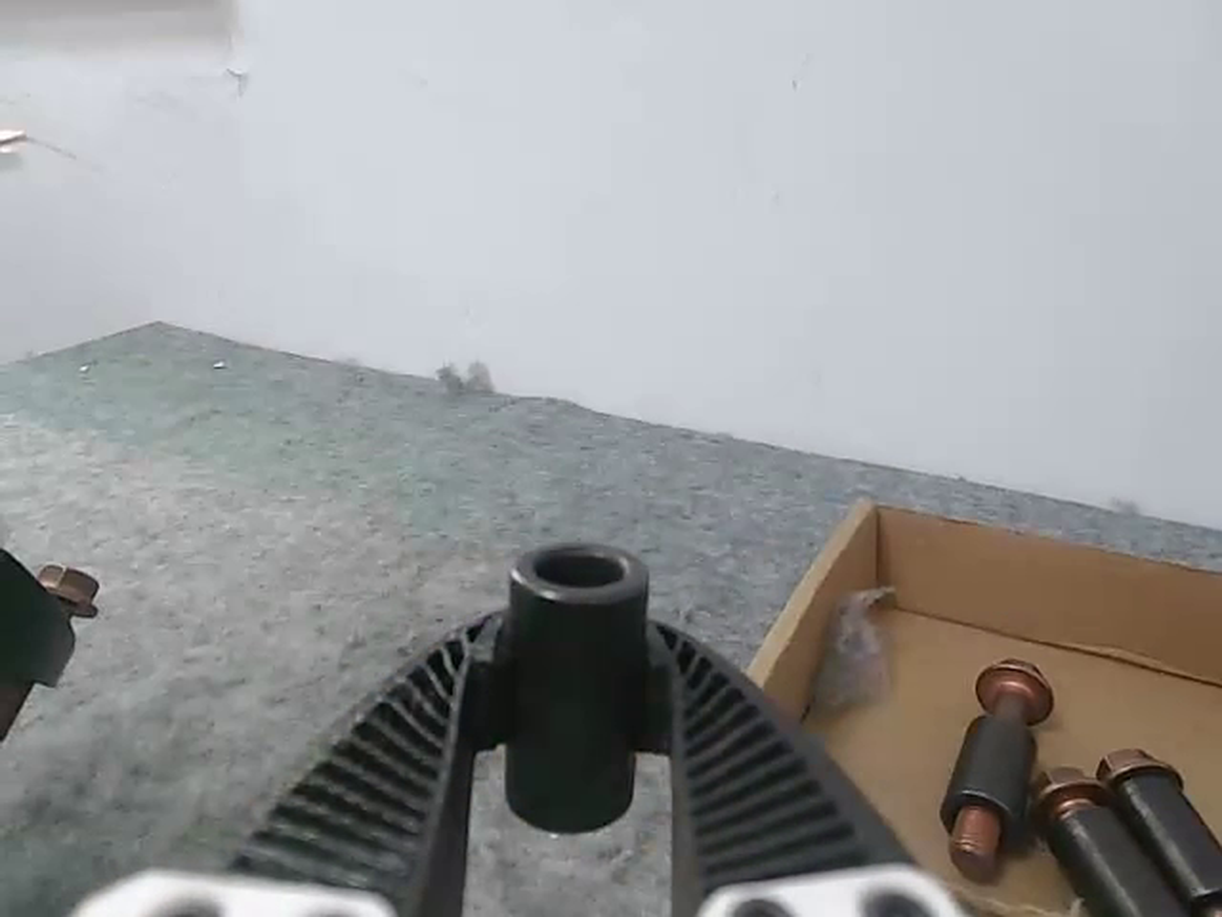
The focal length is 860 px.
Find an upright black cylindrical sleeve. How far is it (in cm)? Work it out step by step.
Position in the image: (575, 734)
Edges: (572, 543), (572, 831)
Span in pixels = 831 − 543 = 288 px
Real span ≈ 4.0 cm
Distance from the camera = focal length × real span ÷ span in pixels = 860 × 4.0 ÷ 288 = 11.9 cm
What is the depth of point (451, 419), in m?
0.514
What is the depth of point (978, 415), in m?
0.433
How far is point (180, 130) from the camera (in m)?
0.632
